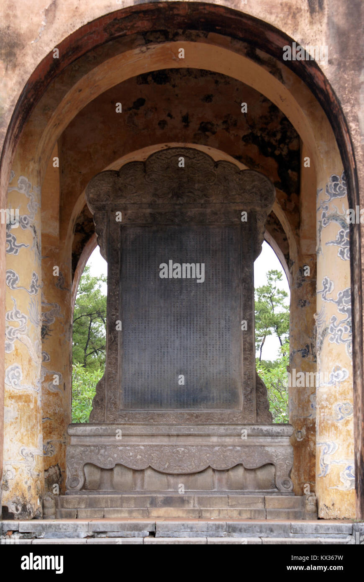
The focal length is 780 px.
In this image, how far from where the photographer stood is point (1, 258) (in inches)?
261

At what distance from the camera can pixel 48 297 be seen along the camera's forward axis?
1077 centimetres

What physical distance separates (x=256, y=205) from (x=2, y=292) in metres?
3.91

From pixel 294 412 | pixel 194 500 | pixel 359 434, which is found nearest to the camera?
pixel 359 434

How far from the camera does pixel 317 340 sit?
7668mm

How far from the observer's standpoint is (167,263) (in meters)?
9.41

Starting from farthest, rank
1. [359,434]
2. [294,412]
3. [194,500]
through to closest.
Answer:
[294,412] > [194,500] > [359,434]

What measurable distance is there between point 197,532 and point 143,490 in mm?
2170

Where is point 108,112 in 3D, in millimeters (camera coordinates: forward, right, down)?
(11203, -1062, -2571)

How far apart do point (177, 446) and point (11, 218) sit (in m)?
3.01

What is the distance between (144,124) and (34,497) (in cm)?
589

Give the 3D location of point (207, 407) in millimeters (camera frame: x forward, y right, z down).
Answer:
(8969, 296, 1341)

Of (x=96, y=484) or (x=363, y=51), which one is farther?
(x=96, y=484)

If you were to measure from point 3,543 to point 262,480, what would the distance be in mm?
3244

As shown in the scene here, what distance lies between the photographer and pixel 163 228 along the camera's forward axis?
9539 mm

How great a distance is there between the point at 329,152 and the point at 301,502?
11.9 feet

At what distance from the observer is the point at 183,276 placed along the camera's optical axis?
9.35 metres

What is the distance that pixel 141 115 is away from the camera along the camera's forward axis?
36.8 ft

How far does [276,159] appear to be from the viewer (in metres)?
11.2

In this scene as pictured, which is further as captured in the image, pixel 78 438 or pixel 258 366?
pixel 258 366

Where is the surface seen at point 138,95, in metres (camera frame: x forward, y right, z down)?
(11.23, -0.63, -2.81)

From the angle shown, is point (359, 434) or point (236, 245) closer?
point (359, 434)

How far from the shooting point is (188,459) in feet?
27.7
